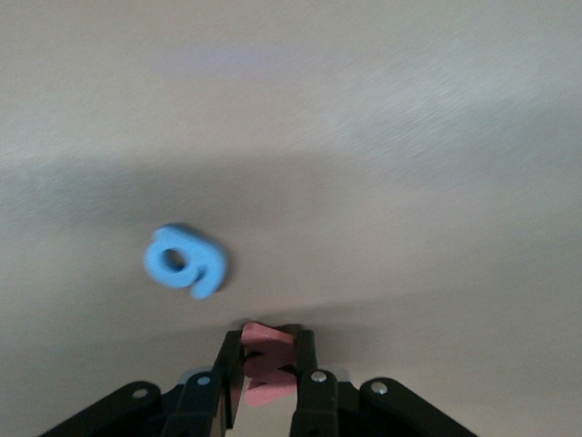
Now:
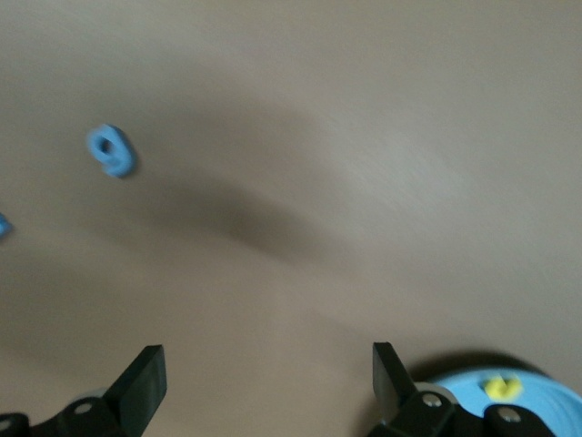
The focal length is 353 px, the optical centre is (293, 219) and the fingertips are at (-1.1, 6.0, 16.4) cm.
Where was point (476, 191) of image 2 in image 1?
out of view
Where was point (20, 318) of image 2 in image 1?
out of view
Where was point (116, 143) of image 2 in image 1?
[187, 245]
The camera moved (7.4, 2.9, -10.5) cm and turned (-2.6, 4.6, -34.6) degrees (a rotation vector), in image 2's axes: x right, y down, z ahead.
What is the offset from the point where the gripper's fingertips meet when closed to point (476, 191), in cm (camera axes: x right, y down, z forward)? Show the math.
Same point in image 1: out of view, so can't triangulate
Depth ≈ 25.9 cm
Right of the camera = (x - centre x) * depth / focal length = (476 - 293) * 25.9 / 353 = 13.4 cm
Down from the camera = (y - centre y) * depth / focal length = (191 - 219) * 25.9 / 353 = -2.1 cm
Offset = (right, down, depth) - fingertips = (13.4, -2.1, 25.9) - (-1.1, 6.0, 16.4) = (14.5, -8.1, 9.5) cm
Is that point where the fingertips would close? no
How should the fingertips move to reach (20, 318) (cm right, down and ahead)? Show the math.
Same point in image 1: out of view, so can't triangulate
Depth ≈ 28.8 cm
Right of the camera ≈ -22.5 cm
Down from the camera ≈ 8.1 cm
Offset = (right, down, depth) - fingertips = (-22.5, 8.1, 28.8) - (-1.1, 6.0, 16.4) = (-21.4, 2.1, 12.4) cm
Is that point where the fingertips would close? no
